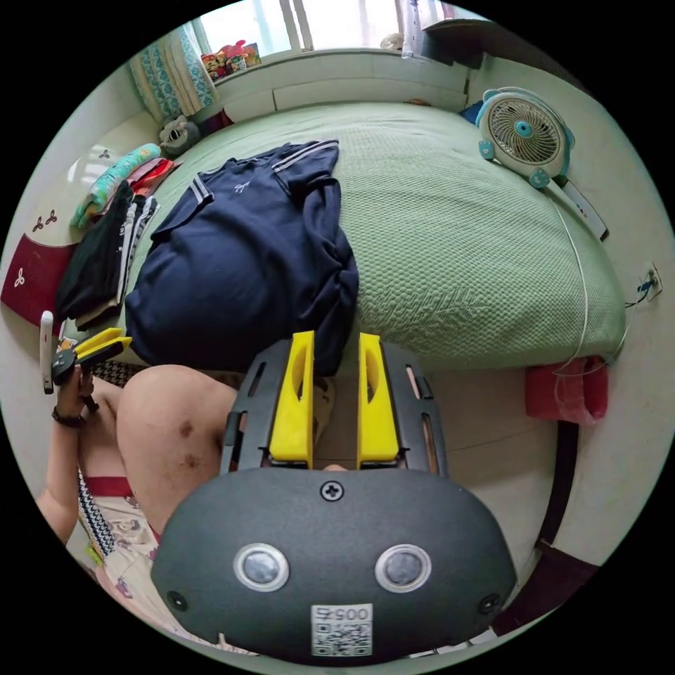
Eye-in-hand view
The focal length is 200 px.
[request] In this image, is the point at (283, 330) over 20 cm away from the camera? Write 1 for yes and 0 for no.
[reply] 1
